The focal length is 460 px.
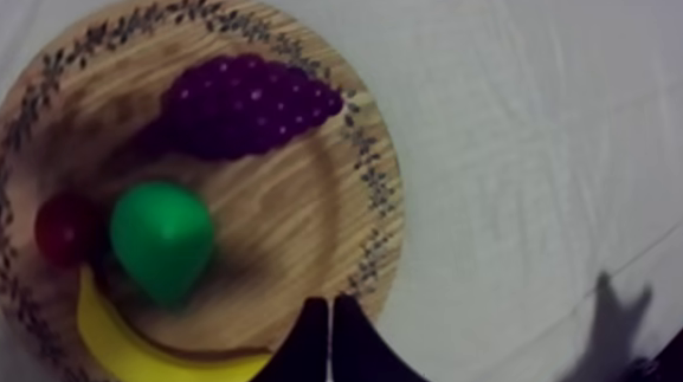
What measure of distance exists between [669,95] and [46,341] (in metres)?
0.717

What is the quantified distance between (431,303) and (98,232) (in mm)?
265

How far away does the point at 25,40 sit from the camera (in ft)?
0.931

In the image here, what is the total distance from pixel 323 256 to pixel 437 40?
207 mm

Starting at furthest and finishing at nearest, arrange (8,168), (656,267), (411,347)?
(656,267) > (411,347) > (8,168)

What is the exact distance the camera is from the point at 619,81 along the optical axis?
1.448ft

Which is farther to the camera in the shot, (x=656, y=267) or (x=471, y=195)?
(x=656, y=267)

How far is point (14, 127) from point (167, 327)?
0.194 metres

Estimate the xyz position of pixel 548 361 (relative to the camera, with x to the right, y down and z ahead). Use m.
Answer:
(0.210, 0.169, 0.403)

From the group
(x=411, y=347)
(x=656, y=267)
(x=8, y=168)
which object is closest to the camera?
(x=8, y=168)

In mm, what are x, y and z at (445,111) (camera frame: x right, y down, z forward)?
(88, -67, 377)

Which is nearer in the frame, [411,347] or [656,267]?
[411,347]

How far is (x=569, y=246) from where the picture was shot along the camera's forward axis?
0.410 metres

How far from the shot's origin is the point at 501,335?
0.386m

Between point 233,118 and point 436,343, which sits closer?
point 233,118

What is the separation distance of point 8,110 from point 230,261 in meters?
0.212

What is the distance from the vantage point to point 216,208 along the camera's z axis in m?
0.322

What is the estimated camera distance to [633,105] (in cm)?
44.7

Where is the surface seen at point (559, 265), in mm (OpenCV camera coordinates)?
(213, 71, 406)

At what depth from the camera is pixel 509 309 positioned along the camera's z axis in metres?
0.389

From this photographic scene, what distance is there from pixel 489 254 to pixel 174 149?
273 millimetres

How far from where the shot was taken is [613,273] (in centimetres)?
42.9

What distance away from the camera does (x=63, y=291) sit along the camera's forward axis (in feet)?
0.948
